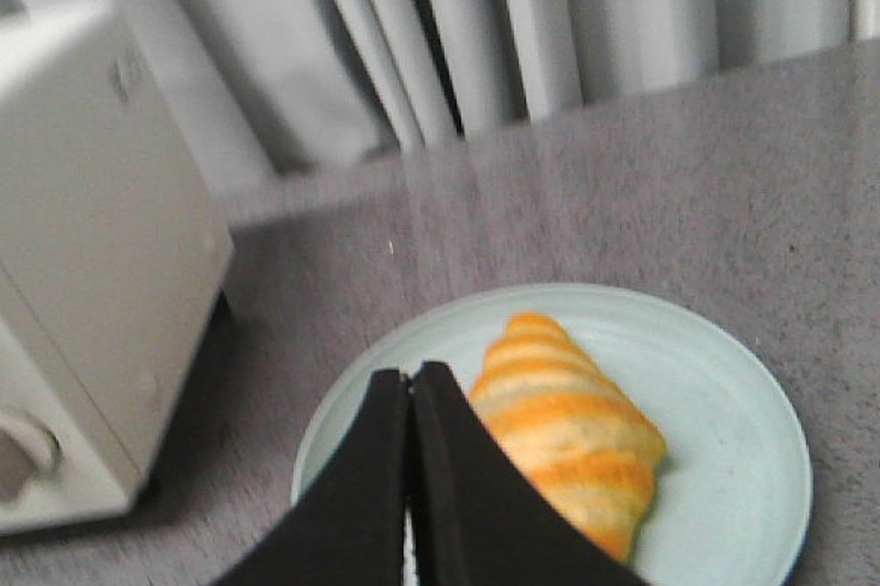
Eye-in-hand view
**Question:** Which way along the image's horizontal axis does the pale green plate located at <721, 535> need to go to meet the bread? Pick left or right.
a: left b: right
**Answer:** a: left

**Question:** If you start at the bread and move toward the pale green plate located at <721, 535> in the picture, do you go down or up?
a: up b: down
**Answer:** b: down

